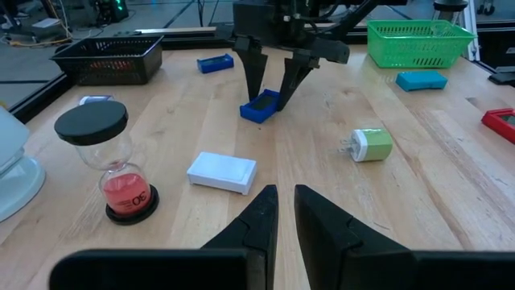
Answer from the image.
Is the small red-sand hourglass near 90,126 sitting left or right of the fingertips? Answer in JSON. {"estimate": "left"}
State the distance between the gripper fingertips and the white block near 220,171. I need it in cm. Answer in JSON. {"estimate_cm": 14.8}
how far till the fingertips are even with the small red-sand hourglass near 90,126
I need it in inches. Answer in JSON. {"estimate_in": 2.7}
